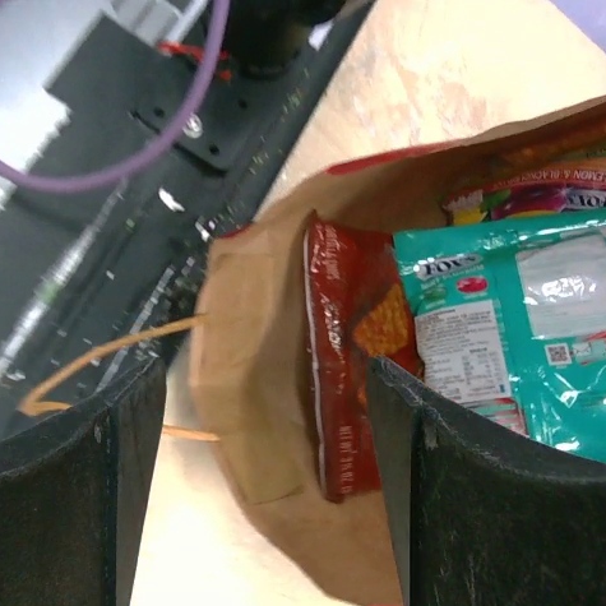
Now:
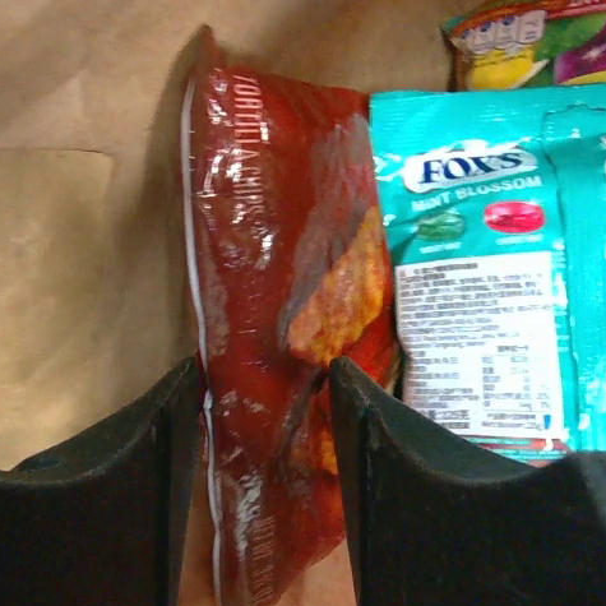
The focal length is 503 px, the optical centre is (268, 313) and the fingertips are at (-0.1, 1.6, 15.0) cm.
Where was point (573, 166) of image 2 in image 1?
[499, 259]
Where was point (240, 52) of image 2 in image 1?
[328, 218]
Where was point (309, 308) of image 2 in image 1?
[362, 324]
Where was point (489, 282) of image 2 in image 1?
[462, 318]
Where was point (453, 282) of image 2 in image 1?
[443, 320]
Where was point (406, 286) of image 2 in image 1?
[420, 326]
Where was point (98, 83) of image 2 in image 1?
[273, 230]
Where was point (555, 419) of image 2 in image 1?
[506, 386]
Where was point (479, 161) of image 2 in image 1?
[454, 261]
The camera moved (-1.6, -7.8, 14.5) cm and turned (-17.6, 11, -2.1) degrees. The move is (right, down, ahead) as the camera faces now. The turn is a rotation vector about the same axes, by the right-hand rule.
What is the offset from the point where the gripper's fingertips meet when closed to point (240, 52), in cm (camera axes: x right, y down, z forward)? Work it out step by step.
In image 1: (328, 218)
Lens distortion: small
With the camera's turn undone = (328, 218) rotated by (17.6, -11, 2.1) degrees = (239, 44)
Shift in y = 44 - 52 = -8 px, too small to triangulate
Depth: about 15.2 cm
Right of the camera = (x - centre x) * depth / focal length = (240 - 268) * 15.2 / 503 = -0.8 cm
Down from the camera = (y - centre y) * depth / focal length = (52 - 313) * 15.2 / 503 = -7.9 cm
Offset = (right, down, depth) - fingertips = (-0.8, -7.9, 15.2) - (-0.1, 1.6, 15.0) = (-0.7, -9.5, 0.2) cm
Would the fingertips close on that exact spot? no
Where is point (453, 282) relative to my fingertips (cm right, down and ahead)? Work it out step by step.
In image 1: (443, 320)
Lens distortion: small
With the camera's turn undone = (443, 320) rotated by (17.6, -11, 2.1) degrees = (347, 169)
Shift in y = 169 - 282 = -113 px
Pixels from centre = 169 - 313 = -144 px
Depth = (focal length * move down - pixels from centre * move ahead) / shift = (503 * (-7.8) - (-144) * 14.5) / (-113) = (-3923.4 - (-2088)) / (-113) = -1835.4 / (-113) = 16.2 cm
Right of the camera = (x - centre x) * depth / focal length = (453 - 268) * 16.2 / 503 = 6.0 cm
Down from the camera = (y - centre y) * depth / focal length = (282 - 313) * 16.2 / 503 = -1.0 cm
Offset = (right, down, depth) - fingertips = (6.0, -1.0, 16.2) - (-0.1, 1.6, 15.0) = (6.1, -2.6, 1.2) cm
Would the fingertips close on that exact spot? no
